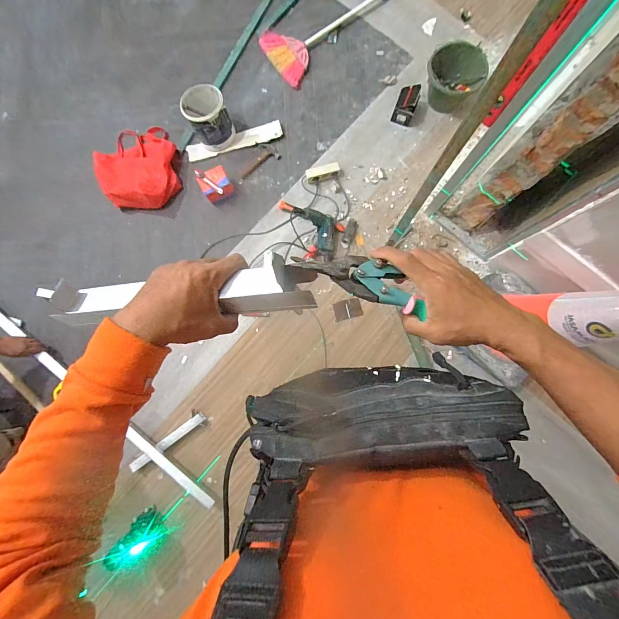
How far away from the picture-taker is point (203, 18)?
1628 mm

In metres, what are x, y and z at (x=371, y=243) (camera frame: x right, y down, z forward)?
(0.288, -0.306, 1.461)

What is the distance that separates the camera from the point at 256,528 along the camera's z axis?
21.1 cm

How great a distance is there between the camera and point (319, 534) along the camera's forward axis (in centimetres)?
22.0

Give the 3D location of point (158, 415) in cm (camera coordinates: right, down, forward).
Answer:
(-69.4, 49.1, 145.6)

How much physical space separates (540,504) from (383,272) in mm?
246

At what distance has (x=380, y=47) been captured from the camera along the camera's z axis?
153.1 centimetres

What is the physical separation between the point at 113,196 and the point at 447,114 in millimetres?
1566

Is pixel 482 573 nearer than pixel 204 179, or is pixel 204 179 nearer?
pixel 482 573

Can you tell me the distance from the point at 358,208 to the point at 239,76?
0.90 m

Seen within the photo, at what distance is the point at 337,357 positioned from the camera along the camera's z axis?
1402 mm

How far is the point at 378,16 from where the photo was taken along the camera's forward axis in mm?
1527

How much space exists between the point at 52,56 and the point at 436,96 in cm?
200.9

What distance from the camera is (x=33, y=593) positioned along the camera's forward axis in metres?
0.22

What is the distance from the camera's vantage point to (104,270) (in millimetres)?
1553

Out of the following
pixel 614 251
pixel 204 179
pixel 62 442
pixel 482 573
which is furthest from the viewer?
pixel 204 179

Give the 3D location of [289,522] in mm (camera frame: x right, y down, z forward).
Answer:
(-13, 137, 204)

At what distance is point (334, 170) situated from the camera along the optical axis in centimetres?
140.3

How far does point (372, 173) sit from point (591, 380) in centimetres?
137.2

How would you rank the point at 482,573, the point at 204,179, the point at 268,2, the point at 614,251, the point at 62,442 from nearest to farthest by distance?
the point at 482,573 → the point at 62,442 → the point at 614,251 → the point at 204,179 → the point at 268,2

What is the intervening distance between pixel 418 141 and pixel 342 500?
1610 millimetres

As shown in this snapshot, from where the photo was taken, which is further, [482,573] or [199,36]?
[199,36]

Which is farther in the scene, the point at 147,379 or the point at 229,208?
the point at 229,208
